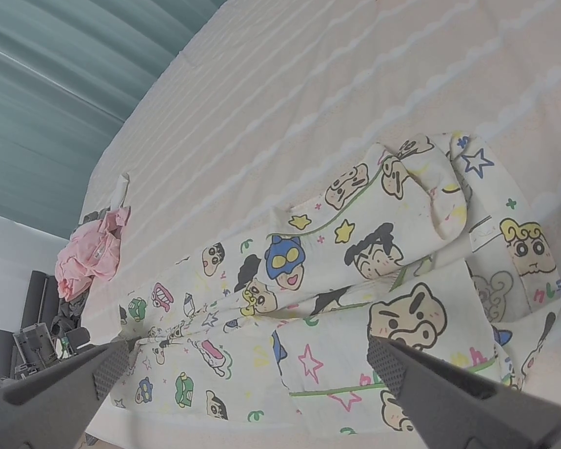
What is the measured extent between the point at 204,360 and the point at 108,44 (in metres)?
1.653

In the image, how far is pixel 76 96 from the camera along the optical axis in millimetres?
1171

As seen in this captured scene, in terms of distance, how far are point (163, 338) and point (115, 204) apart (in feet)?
1.887

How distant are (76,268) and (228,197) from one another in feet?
1.743

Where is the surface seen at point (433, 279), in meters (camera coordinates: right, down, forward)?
(0.093, 0.033, 0.141)

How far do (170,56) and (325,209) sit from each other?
5.041ft

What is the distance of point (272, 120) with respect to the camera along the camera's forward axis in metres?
0.362

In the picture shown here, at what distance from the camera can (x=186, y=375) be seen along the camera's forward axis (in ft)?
0.898

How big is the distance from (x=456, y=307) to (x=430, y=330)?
0.75 inches

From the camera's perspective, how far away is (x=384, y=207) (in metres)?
0.189

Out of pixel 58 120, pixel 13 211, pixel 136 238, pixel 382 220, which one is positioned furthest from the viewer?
pixel 13 211

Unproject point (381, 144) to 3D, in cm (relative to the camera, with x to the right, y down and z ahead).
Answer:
(9.5, -7.2, 22.3)

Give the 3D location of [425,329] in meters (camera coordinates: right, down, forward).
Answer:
(0.085, 0.060, 0.133)

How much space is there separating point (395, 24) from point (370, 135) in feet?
0.610

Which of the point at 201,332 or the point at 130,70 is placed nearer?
the point at 201,332

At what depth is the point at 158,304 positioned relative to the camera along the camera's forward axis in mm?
370

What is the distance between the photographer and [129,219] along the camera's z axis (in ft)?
1.984

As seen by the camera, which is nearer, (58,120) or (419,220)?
(419,220)

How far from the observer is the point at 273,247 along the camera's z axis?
0.797 feet

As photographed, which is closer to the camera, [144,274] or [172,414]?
[172,414]

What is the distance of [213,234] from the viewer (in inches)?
14.05

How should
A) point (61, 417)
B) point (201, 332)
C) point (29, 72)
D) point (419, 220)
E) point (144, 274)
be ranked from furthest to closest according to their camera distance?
point (29, 72)
point (144, 274)
point (201, 332)
point (419, 220)
point (61, 417)

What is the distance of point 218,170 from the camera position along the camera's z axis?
0.404m
